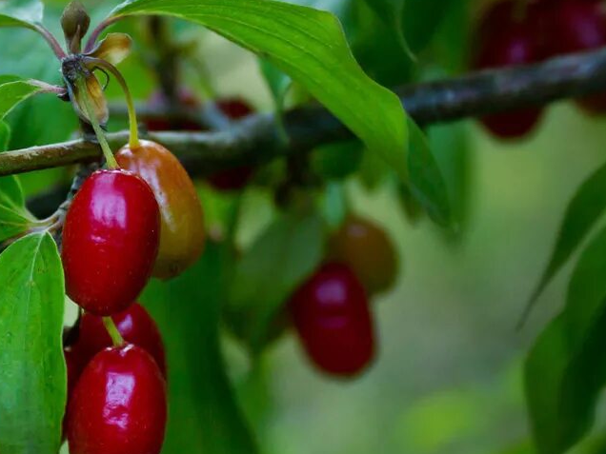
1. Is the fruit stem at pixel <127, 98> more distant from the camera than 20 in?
no
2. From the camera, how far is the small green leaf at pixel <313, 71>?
around 7.3 in
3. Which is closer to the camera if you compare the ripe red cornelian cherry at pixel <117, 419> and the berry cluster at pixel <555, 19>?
the ripe red cornelian cherry
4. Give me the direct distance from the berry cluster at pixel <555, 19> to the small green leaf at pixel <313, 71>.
around 3.9 in
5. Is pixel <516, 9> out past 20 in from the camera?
no
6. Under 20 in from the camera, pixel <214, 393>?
yes
